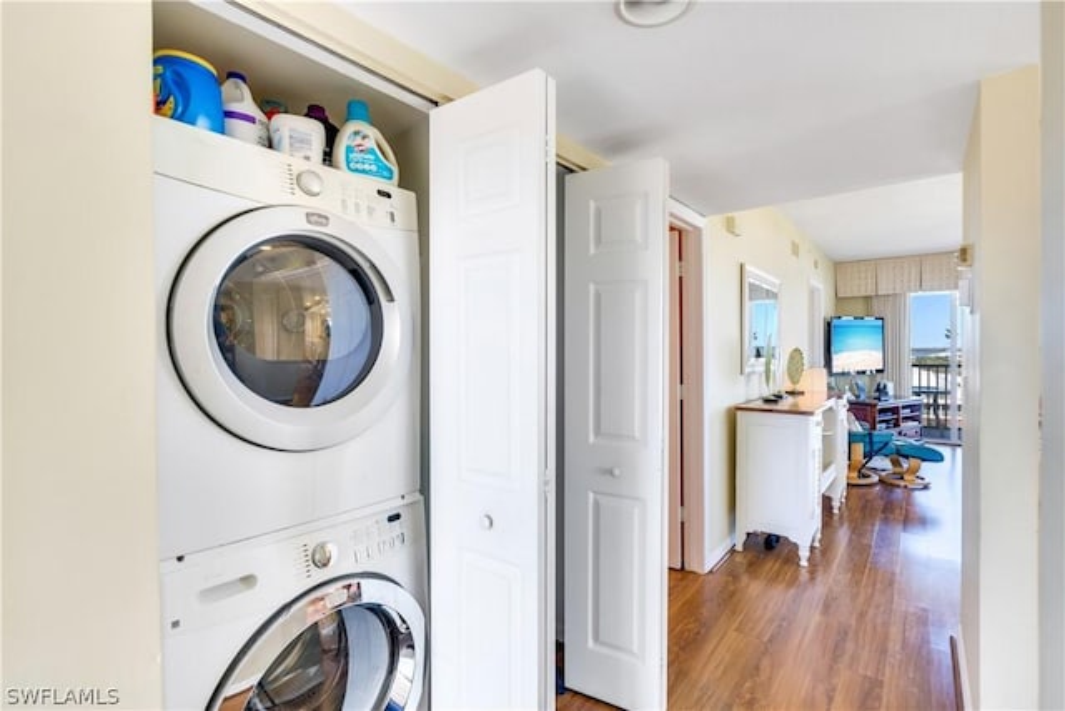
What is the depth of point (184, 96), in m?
0.982
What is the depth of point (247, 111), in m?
1.094
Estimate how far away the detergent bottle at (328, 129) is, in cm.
126.2
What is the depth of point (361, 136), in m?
1.258
